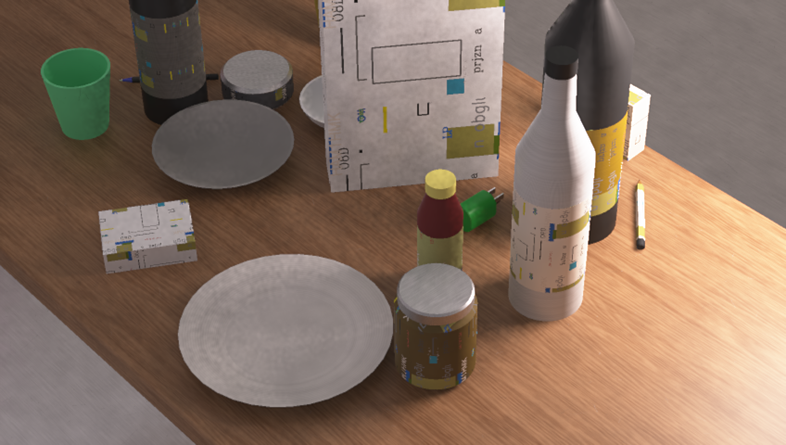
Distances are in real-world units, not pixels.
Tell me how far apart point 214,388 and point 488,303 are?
0.30 metres

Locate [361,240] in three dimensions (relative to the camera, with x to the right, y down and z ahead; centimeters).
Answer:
(-3.3, 1.9, 174.5)

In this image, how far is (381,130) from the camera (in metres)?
1.75

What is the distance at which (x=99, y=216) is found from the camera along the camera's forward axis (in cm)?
173.6

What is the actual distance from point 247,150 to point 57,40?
33.8 centimetres

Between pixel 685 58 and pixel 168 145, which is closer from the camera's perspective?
pixel 168 145

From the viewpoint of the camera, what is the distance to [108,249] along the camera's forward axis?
1.70m

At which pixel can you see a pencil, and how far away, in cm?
(640, 216), 175.6 cm

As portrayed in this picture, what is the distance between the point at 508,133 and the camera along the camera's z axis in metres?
1.88

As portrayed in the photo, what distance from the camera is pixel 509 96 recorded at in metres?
1.93

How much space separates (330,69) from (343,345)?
0.29 metres

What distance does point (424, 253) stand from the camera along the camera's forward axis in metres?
1.64

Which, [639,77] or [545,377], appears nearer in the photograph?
[545,377]

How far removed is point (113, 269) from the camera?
170.7 cm

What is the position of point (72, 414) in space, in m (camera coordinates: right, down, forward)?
(-0.481, 0.289, 2.459)

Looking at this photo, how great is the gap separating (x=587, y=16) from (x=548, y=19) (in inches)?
65.85

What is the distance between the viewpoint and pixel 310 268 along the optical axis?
1.69 metres

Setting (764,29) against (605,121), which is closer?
(605,121)

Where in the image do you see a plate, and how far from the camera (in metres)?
[222, 144], 1.864 metres
